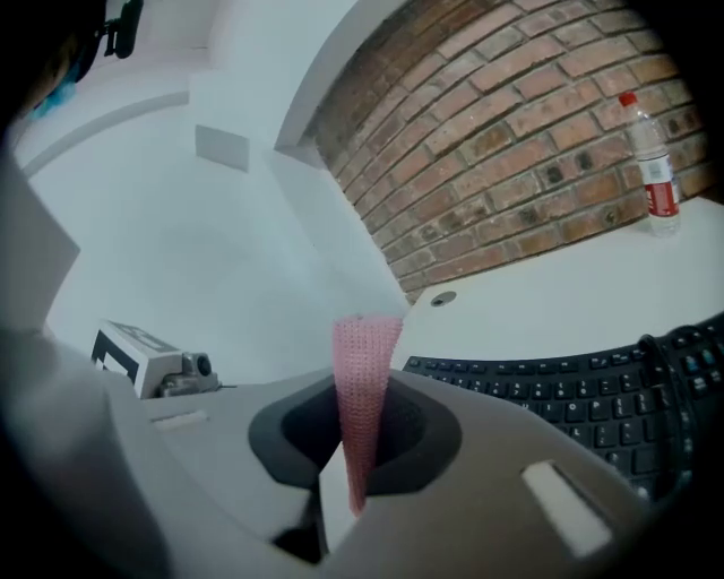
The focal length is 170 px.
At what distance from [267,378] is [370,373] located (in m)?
0.51

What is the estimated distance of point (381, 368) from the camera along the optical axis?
0.238 ft

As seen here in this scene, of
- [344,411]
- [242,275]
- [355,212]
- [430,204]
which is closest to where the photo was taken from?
[344,411]

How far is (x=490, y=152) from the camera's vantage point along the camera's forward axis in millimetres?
249

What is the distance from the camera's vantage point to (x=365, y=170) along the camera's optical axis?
0.46 meters

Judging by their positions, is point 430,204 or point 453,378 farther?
point 430,204

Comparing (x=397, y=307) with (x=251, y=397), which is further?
(x=397, y=307)

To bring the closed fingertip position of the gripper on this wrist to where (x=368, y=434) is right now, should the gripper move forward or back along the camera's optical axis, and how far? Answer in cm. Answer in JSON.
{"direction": "back", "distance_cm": 2.7}

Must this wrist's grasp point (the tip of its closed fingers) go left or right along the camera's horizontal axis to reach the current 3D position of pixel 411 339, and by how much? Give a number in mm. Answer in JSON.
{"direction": "right", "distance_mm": 104}

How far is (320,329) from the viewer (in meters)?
0.53

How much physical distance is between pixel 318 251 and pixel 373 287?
20.6cm

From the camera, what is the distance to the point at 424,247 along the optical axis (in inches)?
18.22

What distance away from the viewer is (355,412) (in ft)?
0.25

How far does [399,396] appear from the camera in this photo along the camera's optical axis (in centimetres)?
7.0

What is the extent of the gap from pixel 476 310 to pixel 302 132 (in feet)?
2.38

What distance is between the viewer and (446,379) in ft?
0.54

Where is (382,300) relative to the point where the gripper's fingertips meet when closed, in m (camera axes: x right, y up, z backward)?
(0.074, 0.004, -0.452)

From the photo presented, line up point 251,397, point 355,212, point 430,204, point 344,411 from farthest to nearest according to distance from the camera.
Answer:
point 355,212 > point 430,204 > point 344,411 > point 251,397

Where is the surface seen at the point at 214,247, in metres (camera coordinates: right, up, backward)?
(-0.455, 0.118, -0.423)

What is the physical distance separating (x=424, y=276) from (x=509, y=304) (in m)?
0.29

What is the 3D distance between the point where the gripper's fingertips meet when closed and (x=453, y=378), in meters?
0.13

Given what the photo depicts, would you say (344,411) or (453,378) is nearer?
(344,411)

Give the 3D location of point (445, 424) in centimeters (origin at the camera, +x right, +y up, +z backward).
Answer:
(2.9, -4.9, -4.7)

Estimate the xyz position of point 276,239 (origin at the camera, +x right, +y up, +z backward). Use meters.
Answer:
(-0.286, 0.154, -0.525)

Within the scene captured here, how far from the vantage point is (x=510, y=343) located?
175 millimetres

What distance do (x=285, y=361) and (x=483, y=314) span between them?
519 mm

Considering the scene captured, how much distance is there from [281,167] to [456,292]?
0.63 meters
